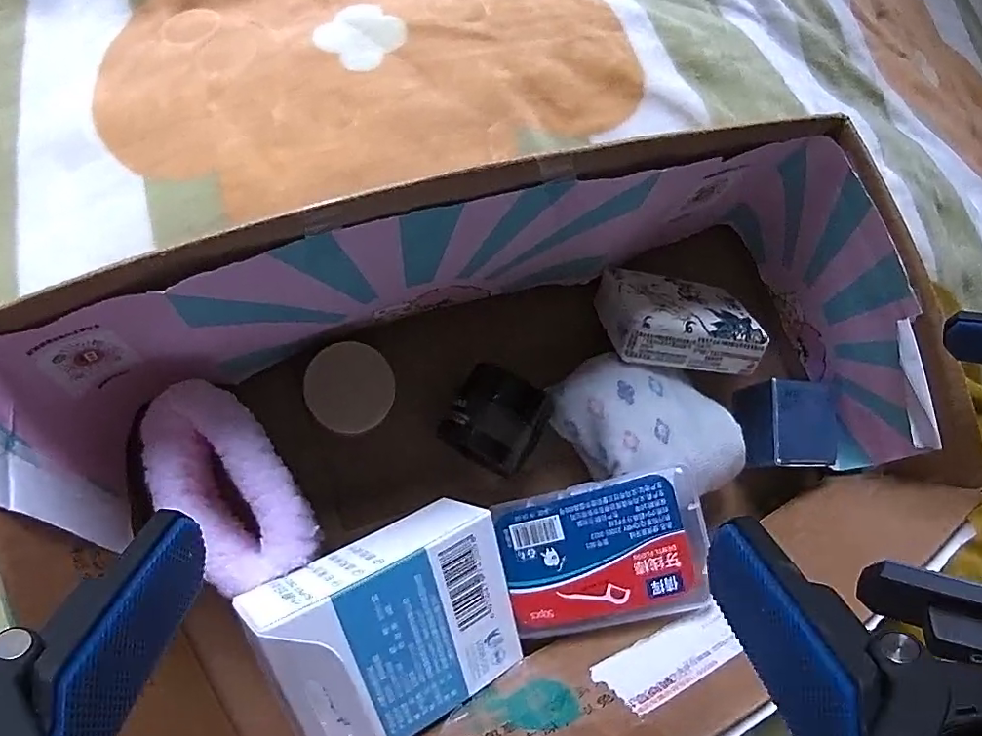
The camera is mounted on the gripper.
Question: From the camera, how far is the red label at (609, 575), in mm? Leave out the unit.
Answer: 202

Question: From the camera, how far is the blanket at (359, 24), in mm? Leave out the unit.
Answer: 277

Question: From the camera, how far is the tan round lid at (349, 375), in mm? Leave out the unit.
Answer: 227

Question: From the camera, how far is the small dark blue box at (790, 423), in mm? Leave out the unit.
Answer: 244

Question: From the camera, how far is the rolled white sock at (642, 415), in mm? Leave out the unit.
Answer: 228

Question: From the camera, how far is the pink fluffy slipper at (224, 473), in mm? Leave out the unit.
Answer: 203

